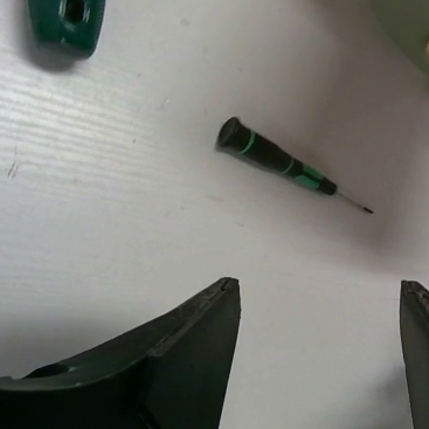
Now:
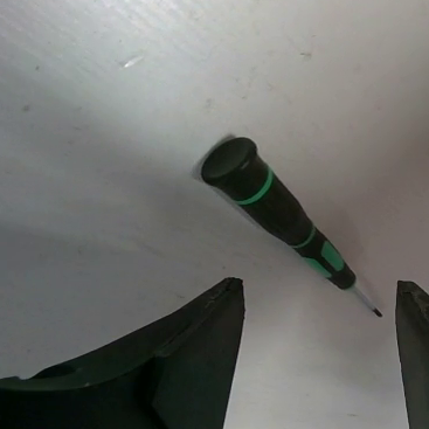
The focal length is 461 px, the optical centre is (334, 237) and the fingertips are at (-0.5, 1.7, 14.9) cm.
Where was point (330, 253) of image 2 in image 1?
[307, 168]
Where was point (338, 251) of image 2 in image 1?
[313, 169]
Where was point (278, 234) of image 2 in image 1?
[272, 166]
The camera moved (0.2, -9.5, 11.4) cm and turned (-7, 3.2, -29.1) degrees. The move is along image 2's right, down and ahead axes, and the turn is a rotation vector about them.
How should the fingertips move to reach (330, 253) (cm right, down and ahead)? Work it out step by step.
Same point in image 1: (307, 168)
Lens distortion: small
With the camera's turn undone = (307, 168) rotated by (7, -3.2, 29.1) degrees = (334, 100)
Parallax in y = 100 − 253 = -153 px
Pixels from centre = 100 − 237 = -137 px
Depth = (focal length × move down − pixels from centre × move ahead) ÷ parallax = (461 × (-9.5) − (-137) × 11.4) ÷ (-153) = (-4379.5 − (-1561.8)) ÷ (-153) = -2817.7 ÷ (-153) = 18.4 cm
Right of the camera = (x − centre x) × depth ÷ focal length = (330 − 334) × 18.4 ÷ 461 = -0.2 cm
Down from the camera = (y − centre y) × depth ÷ focal length = (253 − 237) × 18.4 ÷ 461 = 0.6 cm
From the fingertips = (right, down, depth) − fingertips = (-0.2, 0.6, 18.4) − (-0.5, 1.7, 14.9) = (0.3, -1.1, 3.5) cm
Between the fingers? no
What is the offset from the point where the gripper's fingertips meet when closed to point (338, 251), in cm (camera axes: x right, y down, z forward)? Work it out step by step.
Same point in image 1: (313, 169)
Lens distortion: small
With the camera's turn undone = (313, 169) rotated by (7, -3.2, 29.1) degrees = (338, 104)
Parallax in y = 104 − 251 = -147 px
Pixels from centre = 104 − 237 = -133 px
Depth = (focal length × move down − pixels from centre × move ahead) ÷ parallax = (461 × (-9.5) − (-133) × 11.4) ÷ (-147) = (-4379.5 − (-1516.2)) ÷ (-147) = -2863.3 ÷ (-147) = 19.5 cm
Right of the camera = (x − centre x) × depth ÷ focal length = (338 − 334) × 19.5 ÷ 461 = 0.2 cm
Down from the camera = (y − centre y) × depth ÷ focal length = (251 − 237) × 19.5 ÷ 461 = 0.6 cm
From the fingertips = (right, down, depth) − fingertips = (0.2, 0.6, 19.5) − (-0.5, 1.7, 14.9) = (0.7, -1.1, 4.6) cm
Between the fingers? no
